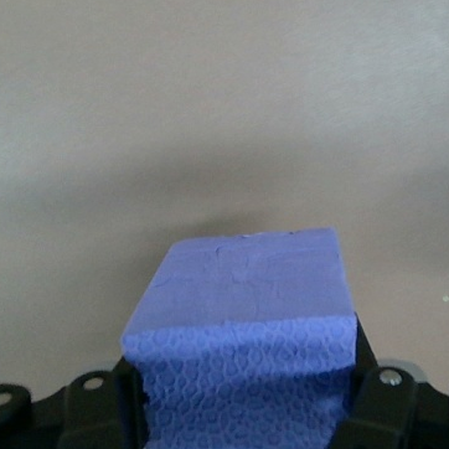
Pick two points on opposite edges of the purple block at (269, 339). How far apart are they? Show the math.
Real size ≈ 5.8 cm
Endpoints: (122, 339), (355, 339)
Size in pixels = 355 - 122 = 233 px
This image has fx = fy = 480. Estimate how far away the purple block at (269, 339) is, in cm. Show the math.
Distance = focal length · real size / size in pixels = 480 · 5.8 / 233 = 11.9 cm
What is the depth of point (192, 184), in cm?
30.7
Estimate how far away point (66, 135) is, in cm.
30.6
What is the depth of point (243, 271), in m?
0.145
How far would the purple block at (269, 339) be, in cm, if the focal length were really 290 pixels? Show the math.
Distance = focal length · real size / size in pixels = 290 · 5.8 / 233 = 7.2 cm
